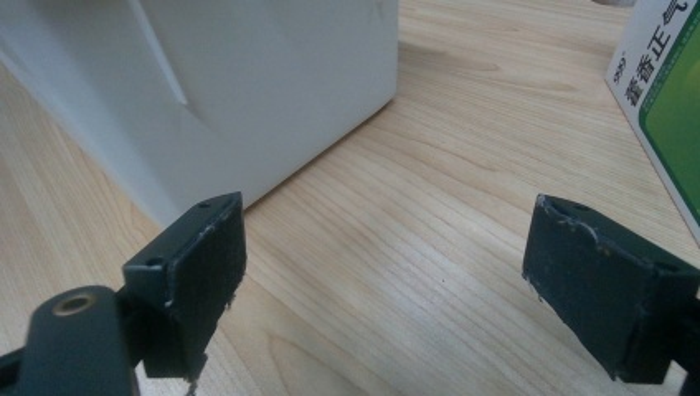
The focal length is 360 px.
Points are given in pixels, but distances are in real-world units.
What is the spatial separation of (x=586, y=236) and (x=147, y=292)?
85mm

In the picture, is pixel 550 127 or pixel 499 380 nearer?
pixel 499 380

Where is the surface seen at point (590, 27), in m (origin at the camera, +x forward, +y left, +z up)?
(0.275, -0.186, 0.132)

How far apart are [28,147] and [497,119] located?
0.302 m

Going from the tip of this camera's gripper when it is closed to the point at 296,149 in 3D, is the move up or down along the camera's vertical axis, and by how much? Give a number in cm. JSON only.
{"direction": "up", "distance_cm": 3.0}

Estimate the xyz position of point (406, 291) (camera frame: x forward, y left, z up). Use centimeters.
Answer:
(13.9, -2.2, -3.6)

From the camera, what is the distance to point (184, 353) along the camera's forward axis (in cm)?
6.5

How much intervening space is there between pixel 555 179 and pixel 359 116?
106 mm

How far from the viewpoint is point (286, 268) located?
5.98 inches

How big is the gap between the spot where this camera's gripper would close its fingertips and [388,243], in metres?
0.046

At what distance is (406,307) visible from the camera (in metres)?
0.135

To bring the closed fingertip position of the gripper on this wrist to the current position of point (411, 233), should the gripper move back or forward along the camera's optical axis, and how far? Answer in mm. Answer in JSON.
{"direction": "forward", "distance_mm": 46}

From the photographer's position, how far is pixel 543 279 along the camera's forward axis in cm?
8.8

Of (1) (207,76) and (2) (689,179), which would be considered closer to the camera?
(1) (207,76)

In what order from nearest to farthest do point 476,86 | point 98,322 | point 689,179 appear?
point 98,322 < point 689,179 < point 476,86

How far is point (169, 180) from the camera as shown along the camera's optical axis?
0.441ft

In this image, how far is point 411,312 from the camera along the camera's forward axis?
13.3 centimetres

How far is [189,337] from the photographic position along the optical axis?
67 millimetres

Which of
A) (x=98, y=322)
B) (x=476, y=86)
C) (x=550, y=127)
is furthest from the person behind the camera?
(x=476, y=86)

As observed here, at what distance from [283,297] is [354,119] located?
107 millimetres

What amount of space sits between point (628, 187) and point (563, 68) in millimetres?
112

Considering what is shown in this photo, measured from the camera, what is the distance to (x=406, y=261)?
149 millimetres

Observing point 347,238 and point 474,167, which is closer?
point 347,238

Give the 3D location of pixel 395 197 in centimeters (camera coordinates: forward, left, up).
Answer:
(17.4, -2.2, 0.0)

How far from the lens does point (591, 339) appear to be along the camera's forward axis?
0.074 metres

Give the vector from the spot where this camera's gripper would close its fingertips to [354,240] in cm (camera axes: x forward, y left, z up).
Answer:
(4.6, 0.7, -1.2)
